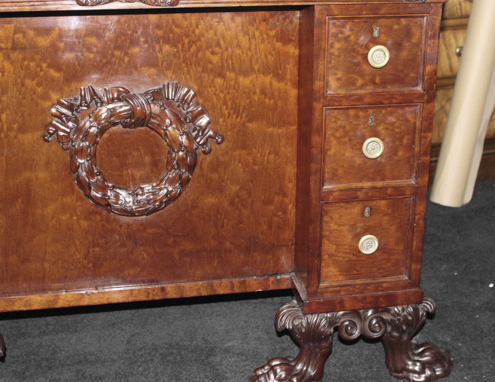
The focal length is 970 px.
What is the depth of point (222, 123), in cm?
215.8
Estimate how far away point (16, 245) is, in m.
2.182
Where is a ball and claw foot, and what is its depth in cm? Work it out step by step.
Pixel: (410, 353)
Edges: (399, 307), (427, 381)
Size in the image = √((427 − 399)² + (381 − 307)²) = 79 px
True size ≈ 19.3 cm
Distance = focal length × true size / size in the image = 970 × 19.3 / 79 = 237.0 cm
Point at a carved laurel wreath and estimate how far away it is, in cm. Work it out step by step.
Pixel: (133, 114)
Edges: (43, 138), (221, 142)
Size in the image = √((221 − 43)² + (142 − 138)²) = 178 px
True size ≈ 39.2 cm
Distance = focal length × true size / size in the image = 970 × 39.2 / 178 = 213.6 cm
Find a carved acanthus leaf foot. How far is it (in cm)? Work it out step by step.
Pixel: (308, 343)
Edges: (280, 381), (321, 314)
Size in the image = √((321 − 280)² + (381 − 314)²) = 79 px
True size ≈ 18.5 cm
Distance = focal length × true size / size in the image = 970 × 18.5 / 79 = 227.2 cm
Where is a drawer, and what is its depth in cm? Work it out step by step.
Pixel: (367, 130)
Edges: (323, 160), (419, 131)
Size in the image = √((419 − 323)² + (160 − 131)²) = 100 px
True size ≈ 21.9 cm
Distance = focal length × true size / size in the image = 970 × 21.9 / 100 = 212.4 cm
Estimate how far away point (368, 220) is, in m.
2.174
